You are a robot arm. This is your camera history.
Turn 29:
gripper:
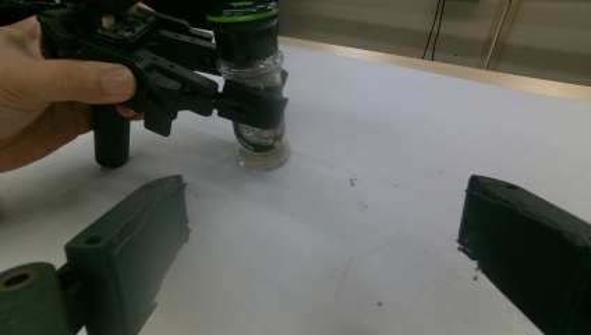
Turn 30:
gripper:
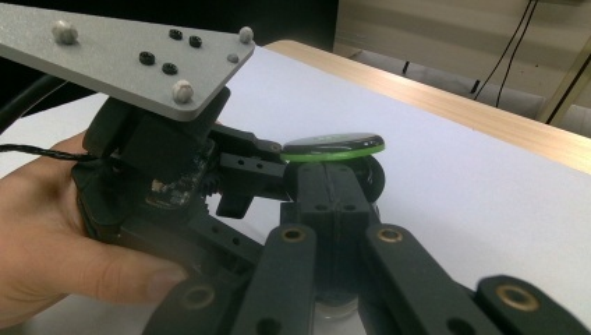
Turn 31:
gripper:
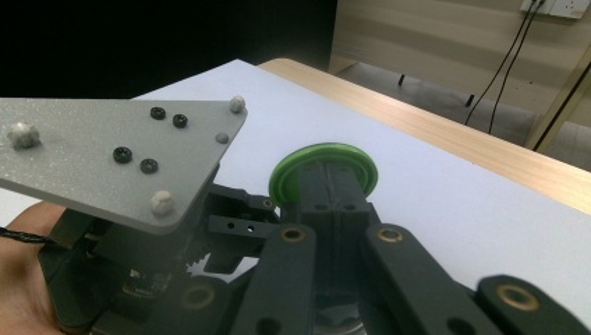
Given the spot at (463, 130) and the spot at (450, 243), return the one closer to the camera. spot at (450, 243)
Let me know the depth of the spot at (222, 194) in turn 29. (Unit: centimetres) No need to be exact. 21
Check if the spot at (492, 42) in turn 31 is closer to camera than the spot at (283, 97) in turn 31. no
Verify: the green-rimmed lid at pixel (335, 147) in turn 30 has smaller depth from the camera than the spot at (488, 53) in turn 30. yes
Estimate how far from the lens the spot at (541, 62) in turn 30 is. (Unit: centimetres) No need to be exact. 110
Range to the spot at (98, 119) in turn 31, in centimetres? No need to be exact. 7
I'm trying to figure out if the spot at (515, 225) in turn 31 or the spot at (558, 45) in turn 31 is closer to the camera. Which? spot at (515, 225) in turn 31
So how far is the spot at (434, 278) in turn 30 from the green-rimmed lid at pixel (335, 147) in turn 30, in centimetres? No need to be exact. 7
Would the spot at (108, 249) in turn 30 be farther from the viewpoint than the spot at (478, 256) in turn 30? no
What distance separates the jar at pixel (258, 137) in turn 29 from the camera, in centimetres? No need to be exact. 21
